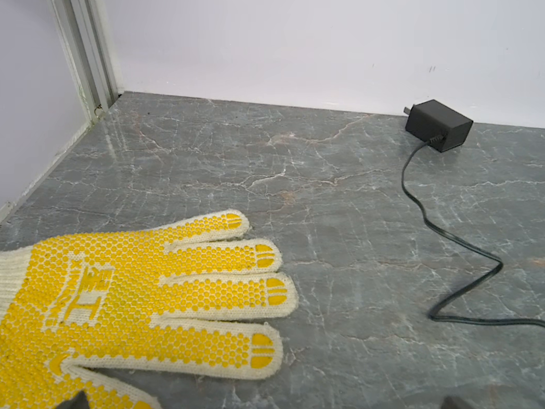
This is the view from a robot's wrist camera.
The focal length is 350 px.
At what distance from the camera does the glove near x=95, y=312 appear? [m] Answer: 0.208 m
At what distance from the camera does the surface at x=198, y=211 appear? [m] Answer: 0.287 m
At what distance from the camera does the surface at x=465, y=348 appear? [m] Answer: 0.212 m
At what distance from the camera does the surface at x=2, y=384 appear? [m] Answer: 0.175 m
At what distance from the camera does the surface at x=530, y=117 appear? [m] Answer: 0.421 m
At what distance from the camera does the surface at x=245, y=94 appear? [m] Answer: 0.436 m
